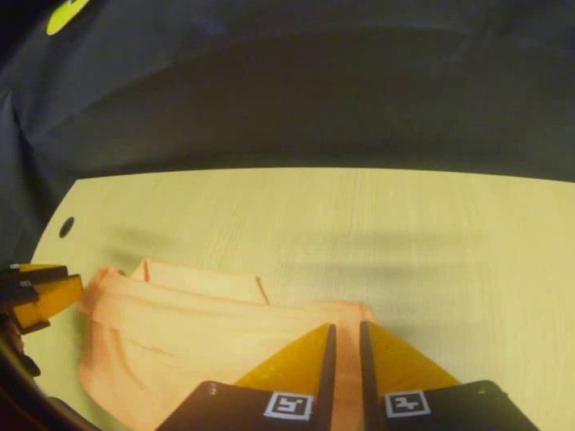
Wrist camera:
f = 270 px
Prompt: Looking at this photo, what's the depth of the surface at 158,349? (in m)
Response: Depth: 0.200m.

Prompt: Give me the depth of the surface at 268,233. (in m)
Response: 0.287m.

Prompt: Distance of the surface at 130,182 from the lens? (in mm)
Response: 473mm or so.

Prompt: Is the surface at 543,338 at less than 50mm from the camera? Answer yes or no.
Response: no

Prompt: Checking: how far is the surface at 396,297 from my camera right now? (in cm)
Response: Close to 19.9cm.

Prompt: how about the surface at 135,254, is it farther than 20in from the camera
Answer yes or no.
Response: no

